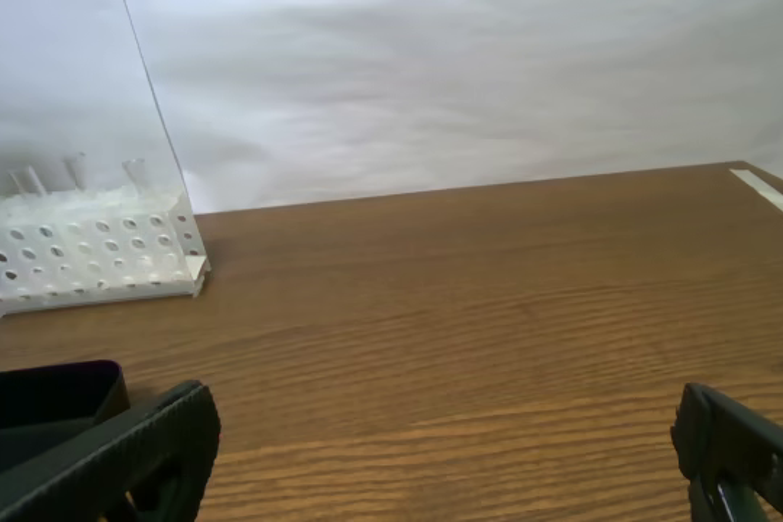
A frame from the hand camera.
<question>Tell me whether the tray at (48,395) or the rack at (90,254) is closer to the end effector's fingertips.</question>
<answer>tray</answer>
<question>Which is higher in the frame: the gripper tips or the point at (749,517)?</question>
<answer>the gripper tips</answer>
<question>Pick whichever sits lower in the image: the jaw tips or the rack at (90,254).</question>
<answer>the jaw tips</answer>
